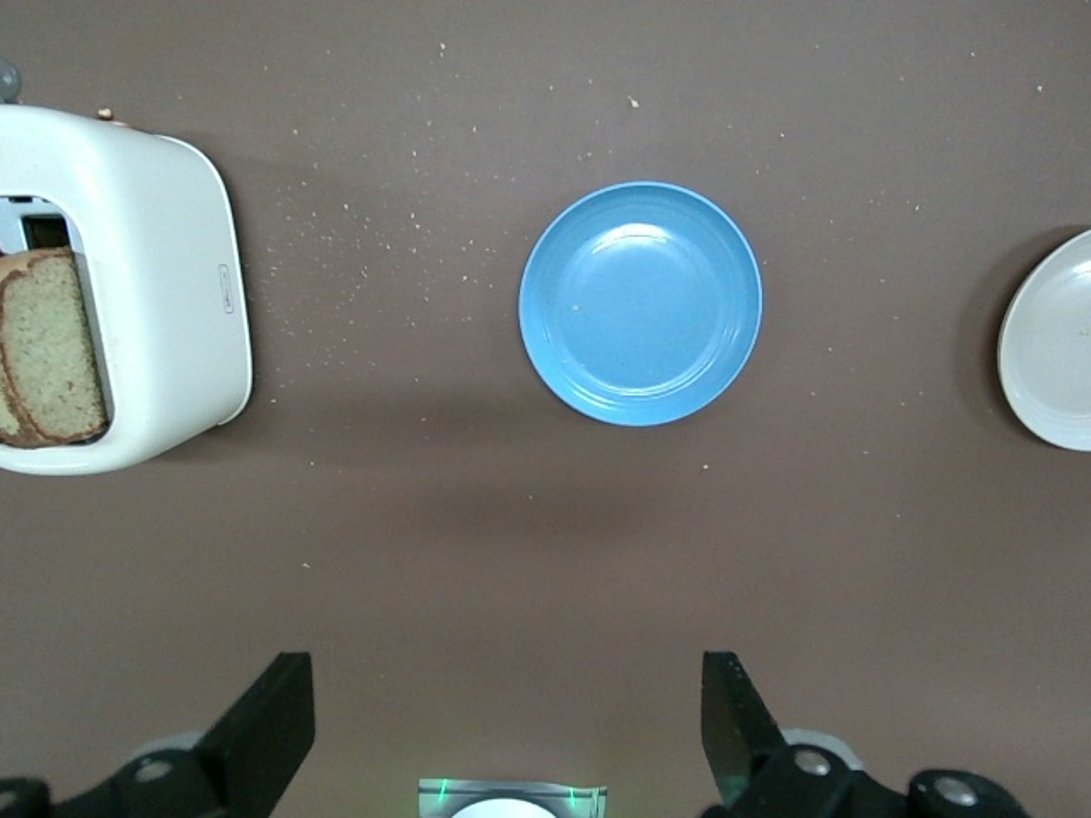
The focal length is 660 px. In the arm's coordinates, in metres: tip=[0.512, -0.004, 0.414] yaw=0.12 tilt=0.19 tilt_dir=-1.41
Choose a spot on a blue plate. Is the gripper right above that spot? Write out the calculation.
Blue plate: at (641, 282)
Spot straight below the gripper: (534, 360)
Offset right in the image ≈ 0.090 m
Offset up in the image ≈ 0.061 m
Image right, in the arm's axes = (cos(yaw), sin(yaw)) = (cos(0.12), sin(0.12)) = (0.993, 0.120)
Image up, in the arm's axes = (-sin(yaw), cos(yaw)) = (-0.120, 0.993)
Move = offset right × image right + offset up × image up = 0.090 × (0.993, 0.120) + 0.061 × (-0.120, 0.993) = (0.082, 0.071) m
Target = tip + move = (0.512, -0.004) + (0.082, 0.071) = (0.594, 0.067) m
Distance to move = √(0.082² + 0.071²) = 0.108 m
Lined up (within 0.02 m)? 0.108 ≥ 0.02, so no
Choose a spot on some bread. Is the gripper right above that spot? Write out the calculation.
Bread: at (51, 391)
Spot straight below the gripper: (534, 360)
Offset right in the image ≈ -0.269 m
Offset up in the image ≈ 0.024 m, ignoring height (the point only appears below the landing spot because of the viewpoint)
Image right, in the arm's axes = (cos(yaw), sin(yaw)) = (cos(0.12), sin(0.12)) = (0.993, 0.120)
Image up, in the arm's axes = (-sin(yaw), cos(yaw)) = (-0.120, 0.993)
Move = offset right × image right + offset up × image up = -0.269 × (0.993, 0.120) + 0.024 × (-0.120, 0.993) = (-0.270, -0.008) m
Target = tip + move = (0.512, -0.004) + (-0.270, -0.008) = (0.242, -0.012) m
Distance to move = √((-0.270)² + (-0.008)²) = 0.270 m
Lined up (within 0.02 m)? 0.270 ≥ 0.02, so no
